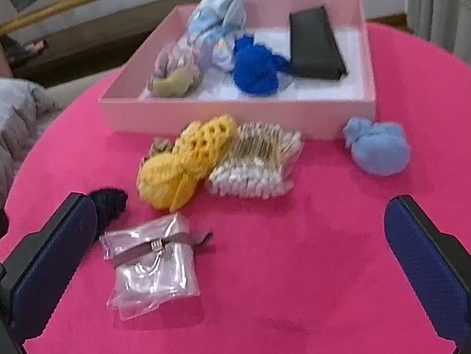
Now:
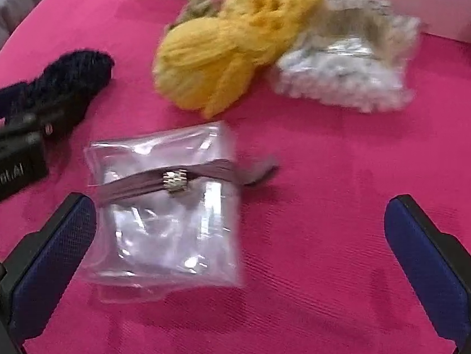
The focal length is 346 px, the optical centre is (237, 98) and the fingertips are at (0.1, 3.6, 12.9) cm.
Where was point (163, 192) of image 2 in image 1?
[149, 253]
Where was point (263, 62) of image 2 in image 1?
[200, 177]
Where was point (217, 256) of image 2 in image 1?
[182, 282]
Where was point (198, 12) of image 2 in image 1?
[160, 149]
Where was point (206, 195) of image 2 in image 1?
[174, 252]
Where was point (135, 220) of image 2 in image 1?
[135, 270]
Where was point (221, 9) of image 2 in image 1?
[173, 147]
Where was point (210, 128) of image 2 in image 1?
[174, 216]
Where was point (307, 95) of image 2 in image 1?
[230, 193]
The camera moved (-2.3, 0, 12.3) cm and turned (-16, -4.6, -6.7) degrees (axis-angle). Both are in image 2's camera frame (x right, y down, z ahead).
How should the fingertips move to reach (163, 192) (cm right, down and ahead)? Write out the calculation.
Match in image 1: (149, 253)
Lens distortion: too large to triangulate
Depth by eye ≈ 14.3 cm
Right of the camera ≈ -3.2 cm
Down from the camera ≈ 4.1 cm
Offset = (right, down, depth) − fingertips = (-3.2, 4.1, 14.3) − (0.1, 3.6, 12.9) = (-3.3, 0.5, 1.4) cm
Would the fingertips close on that exact spot? maybe
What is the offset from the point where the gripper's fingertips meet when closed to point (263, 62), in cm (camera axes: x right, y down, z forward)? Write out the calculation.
Match in image 1: (200, 177)
Lens distortion: small
Without the rotation = (200, 177) rotated by (16, 4.6, 6.7) degrees = (225, 76)
Parallax in x = 225 − 263 = -38 px
Pixels from centre = 225 − 237 = -12 px
Depth = (focal length × move right − pixels from centre × move ahead) ÷ parallax = (346 × (-2.3) − (-12) × 12.3) ÷ (-38) = (-795.8 − (-147.6)) ÷ (-38) = -648.2 ÷ (-38) = 17.1 cm
Right of the camera = (x − centre x) × depth ÷ focal length = (263 − 237) × 17.1 ÷ 346 = 1.3 cm
Down from the camera = (y − centre y) × depth ÷ focal length = (62 − 98) × 17.1 ÷ 346 = -1.8 cm
Offset = (right, down, depth) − fingertips = (1.3, -1.8, 17.1) − (0.1, 3.6, 12.9) = (1.2, -5.4, 4.2) cm
Would the fingertips close on that exact spot? no
